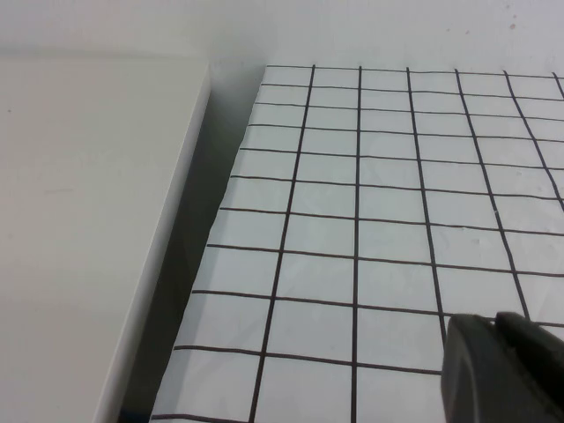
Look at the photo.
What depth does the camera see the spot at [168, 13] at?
553 mm
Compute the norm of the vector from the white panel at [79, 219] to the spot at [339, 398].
224 mm
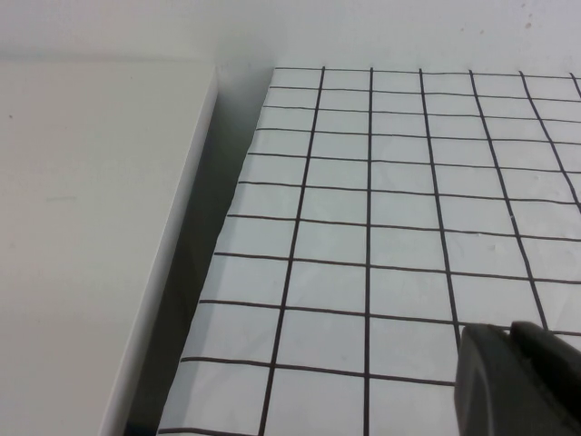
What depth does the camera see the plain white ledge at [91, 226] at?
382 mm
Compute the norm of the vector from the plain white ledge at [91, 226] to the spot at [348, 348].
200 mm
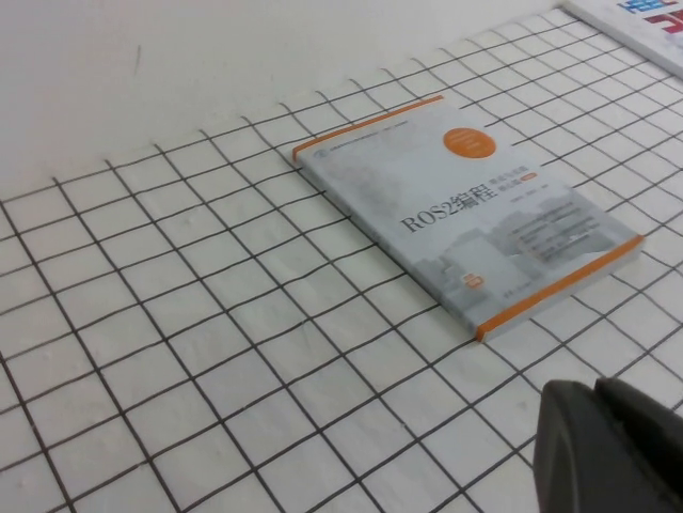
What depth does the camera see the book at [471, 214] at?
560 mm
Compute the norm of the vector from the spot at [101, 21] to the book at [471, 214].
342 mm
